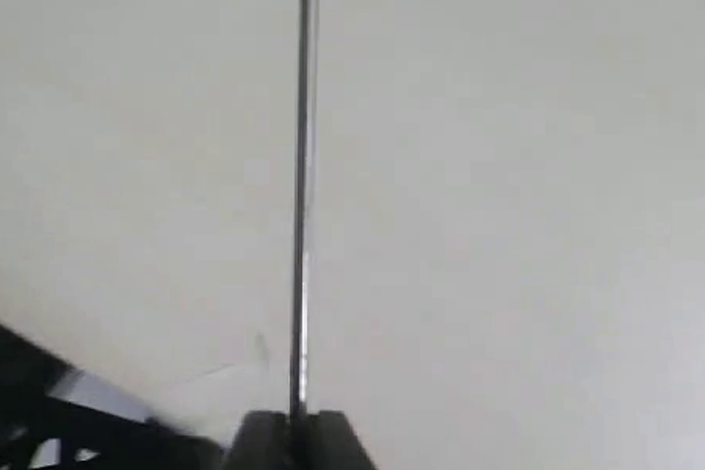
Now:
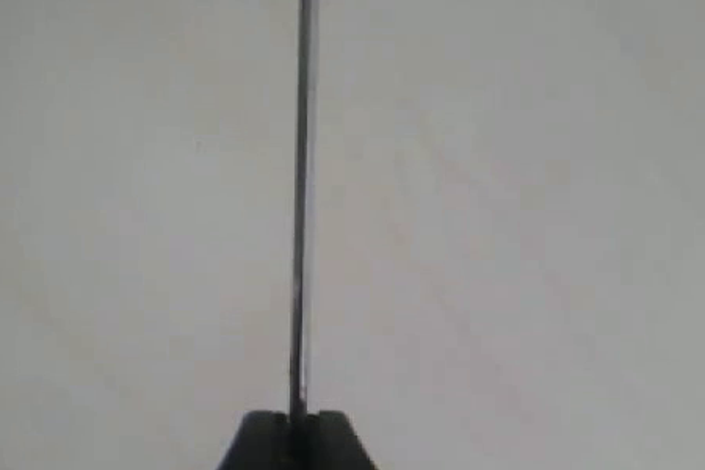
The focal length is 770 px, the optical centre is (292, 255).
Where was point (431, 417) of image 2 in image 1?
[495, 84]
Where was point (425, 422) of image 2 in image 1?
[489, 90]
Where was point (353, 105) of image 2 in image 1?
out of view
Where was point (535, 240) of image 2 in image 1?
out of view
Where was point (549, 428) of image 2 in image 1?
[630, 59]
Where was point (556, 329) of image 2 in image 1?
out of view
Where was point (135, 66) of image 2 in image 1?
out of view
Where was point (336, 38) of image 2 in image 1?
out of view
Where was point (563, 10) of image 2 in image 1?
out of view
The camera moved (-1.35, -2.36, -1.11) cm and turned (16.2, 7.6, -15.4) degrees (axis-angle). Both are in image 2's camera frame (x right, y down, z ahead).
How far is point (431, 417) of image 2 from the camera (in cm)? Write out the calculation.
Match in image 1: (495, 84)
Lens distortion: small
Corrected for the turn = (495, 84) rotated by (-16.2, -7.6, 15.4) degrees = (395, 348)
Disparity in y = 348 − 417 = -69 px
Pixels from centre = 348 − 255 = 93 px
Depth = (focal length × move down − pixels from centre × move ahead) ÷ disparity = (770 × (-2.36) − 93 × (-1.11)) ÷ (-69) = (-1817.2 − (-103.23)) ÷ (-69) = -1713.97 ÷ (-69) = 24.8 cm
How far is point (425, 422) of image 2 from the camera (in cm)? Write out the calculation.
Match in image 1: (489, 90)
Lens distortion: small
Corrected for the turn = (489, 90) rotated by (-16.2, -7.6, 15.4) degrees = (389, 352)
Disparity in y = 352 − 422 = -70 px
Pixels from centre = 352 − 255 = 97 px
Depth = (focal length × move down − pixels from centre × move ahead) ÷ disparity = (770 × (-2.36) − 97 × (-1.11)) ÷ (-70) = (-1817.2 − (-107.67)) ÷ (-70) = -1709.53 ÷ (-70) = 24.4 cm
